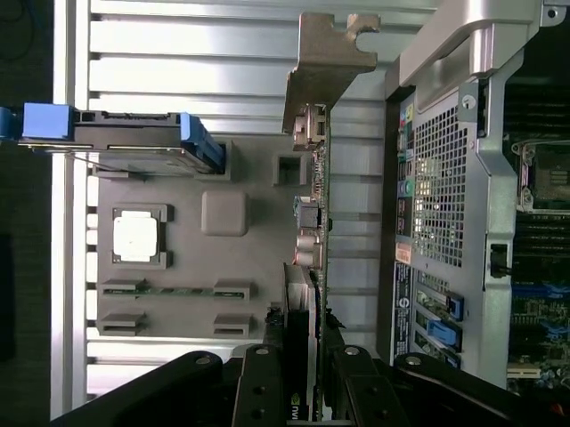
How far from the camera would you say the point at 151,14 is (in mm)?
360

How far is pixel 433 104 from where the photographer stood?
27.6cm

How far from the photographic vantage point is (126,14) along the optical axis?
0.36 m

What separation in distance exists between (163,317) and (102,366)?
0.291 ft

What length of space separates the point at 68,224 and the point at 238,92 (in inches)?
8.87

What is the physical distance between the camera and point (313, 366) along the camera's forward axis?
123 millimetres

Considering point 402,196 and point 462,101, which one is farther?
point 402,196

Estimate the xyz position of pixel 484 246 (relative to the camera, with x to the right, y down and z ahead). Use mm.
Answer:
(117, 17, 203)

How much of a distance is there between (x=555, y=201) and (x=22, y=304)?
149.2cm

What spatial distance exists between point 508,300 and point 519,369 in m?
0.21

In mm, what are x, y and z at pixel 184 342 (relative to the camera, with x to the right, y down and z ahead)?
(-105, 131, 367)

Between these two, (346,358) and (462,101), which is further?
(462,101)

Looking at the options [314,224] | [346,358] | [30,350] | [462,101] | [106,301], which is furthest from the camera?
[30,350]

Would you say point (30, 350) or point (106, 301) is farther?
point (30, 350)

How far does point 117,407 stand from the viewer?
77mm

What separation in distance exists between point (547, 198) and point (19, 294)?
148.8 cm

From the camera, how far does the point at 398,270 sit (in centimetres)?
35.3

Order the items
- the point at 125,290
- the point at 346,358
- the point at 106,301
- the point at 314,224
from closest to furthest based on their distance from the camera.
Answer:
the point at 346,358 → the point at 314,224 → the point at 125,290 → the point at 106,301

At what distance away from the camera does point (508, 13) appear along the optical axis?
198mm

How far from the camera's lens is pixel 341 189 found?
0.37 metres

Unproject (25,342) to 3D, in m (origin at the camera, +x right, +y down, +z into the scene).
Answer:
(-0.898, 0.435, 1.202)

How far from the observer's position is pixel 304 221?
14.8 cm

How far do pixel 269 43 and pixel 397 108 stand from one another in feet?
0.48
